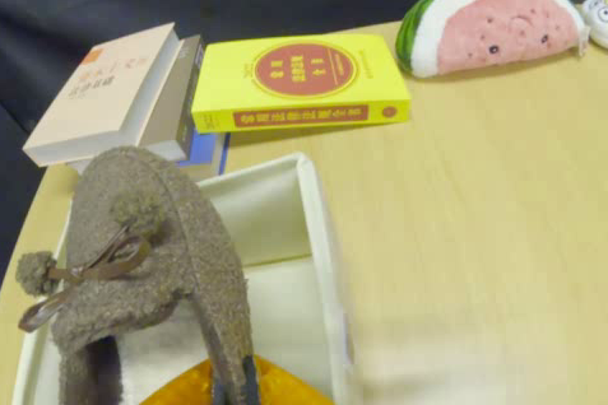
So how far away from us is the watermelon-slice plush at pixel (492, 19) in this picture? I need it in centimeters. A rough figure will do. 44cm
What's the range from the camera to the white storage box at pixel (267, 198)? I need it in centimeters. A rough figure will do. 28cm
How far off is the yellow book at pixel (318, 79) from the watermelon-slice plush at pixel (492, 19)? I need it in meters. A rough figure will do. 0.26m
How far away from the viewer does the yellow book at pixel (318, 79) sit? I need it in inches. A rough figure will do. 20in
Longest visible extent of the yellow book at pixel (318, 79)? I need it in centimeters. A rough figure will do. 26cm
